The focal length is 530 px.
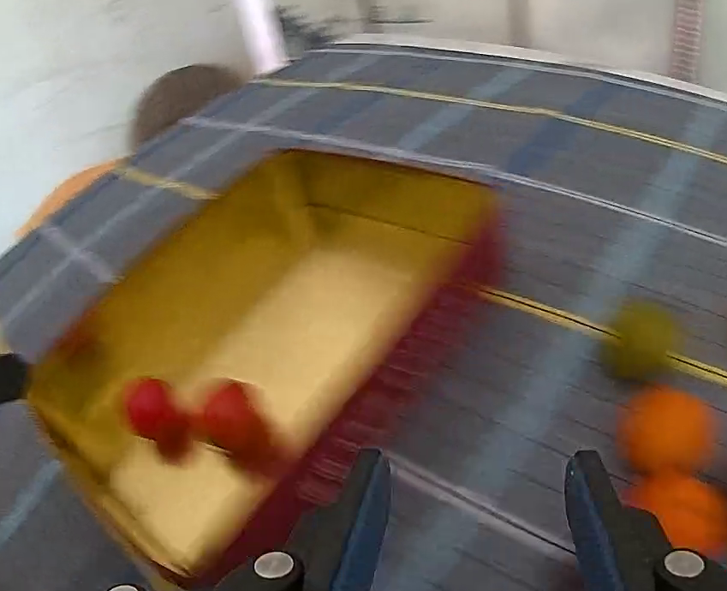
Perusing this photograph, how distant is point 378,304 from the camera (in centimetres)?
29.2

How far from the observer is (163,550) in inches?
8.36

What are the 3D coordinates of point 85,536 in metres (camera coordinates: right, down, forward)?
(-0.151, 0.118, 0.226)

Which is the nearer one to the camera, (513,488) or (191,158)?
(513,488)

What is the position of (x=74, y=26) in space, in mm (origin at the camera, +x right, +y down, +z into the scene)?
(-949, -828, 1316)

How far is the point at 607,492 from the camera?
0.087 metres

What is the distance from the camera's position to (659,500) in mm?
150

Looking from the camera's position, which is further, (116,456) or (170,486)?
(116,456)

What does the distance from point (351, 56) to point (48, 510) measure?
0.602 metres

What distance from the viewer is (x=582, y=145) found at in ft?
1.216

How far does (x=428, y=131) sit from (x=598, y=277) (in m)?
0.223

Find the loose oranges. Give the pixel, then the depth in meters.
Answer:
(669, 429), 0.165 meters

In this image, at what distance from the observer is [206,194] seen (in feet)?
1.451

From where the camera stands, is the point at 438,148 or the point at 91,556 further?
the point at 438,148

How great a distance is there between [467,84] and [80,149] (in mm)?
1473

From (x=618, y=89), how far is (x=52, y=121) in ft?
5.302

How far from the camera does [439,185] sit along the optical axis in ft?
0.944

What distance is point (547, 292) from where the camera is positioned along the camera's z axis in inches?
10.57
